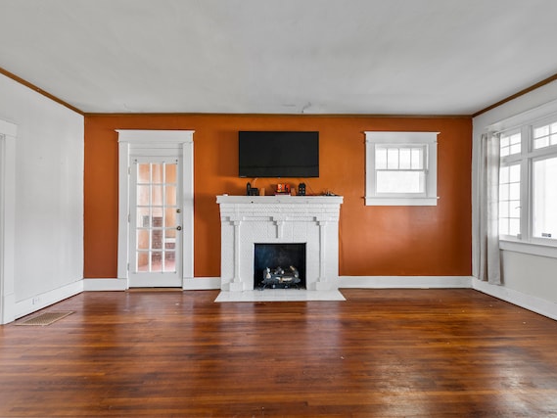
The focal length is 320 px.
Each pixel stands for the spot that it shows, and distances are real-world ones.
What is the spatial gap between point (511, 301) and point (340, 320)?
2548 millimetres

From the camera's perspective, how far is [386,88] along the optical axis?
154 inches

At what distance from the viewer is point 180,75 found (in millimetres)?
3541

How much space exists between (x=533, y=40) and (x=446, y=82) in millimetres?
987

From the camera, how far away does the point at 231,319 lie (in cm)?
358

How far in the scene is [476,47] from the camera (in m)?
2.89

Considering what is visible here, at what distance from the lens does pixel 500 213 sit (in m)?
4.54

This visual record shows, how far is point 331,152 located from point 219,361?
3.51 meters

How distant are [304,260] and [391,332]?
195cm

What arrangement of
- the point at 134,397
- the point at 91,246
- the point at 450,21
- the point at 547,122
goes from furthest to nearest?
the point at 91,246, the point at 547,122, the point at 450,21, the point at 134,397

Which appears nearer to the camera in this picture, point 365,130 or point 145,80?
point 145,80

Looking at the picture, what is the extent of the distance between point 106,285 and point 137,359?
2729mm

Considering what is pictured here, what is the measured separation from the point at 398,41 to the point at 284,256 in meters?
3.31

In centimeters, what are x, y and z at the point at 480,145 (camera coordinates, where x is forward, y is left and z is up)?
(481, -309, 97)

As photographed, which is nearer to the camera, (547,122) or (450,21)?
(450,21)

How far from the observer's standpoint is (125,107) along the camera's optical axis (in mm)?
4621

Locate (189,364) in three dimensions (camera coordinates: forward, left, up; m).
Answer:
(2.53, 0.71, -1.25)

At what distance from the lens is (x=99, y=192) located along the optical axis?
4.93 meters

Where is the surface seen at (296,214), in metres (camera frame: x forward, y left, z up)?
(4.82, -0.27, -0.09)

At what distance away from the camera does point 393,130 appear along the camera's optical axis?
5.03m

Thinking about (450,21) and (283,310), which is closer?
(450,21)

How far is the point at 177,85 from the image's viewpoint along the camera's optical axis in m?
3.82

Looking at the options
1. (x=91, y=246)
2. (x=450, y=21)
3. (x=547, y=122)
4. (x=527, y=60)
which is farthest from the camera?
(x=91, y=246)
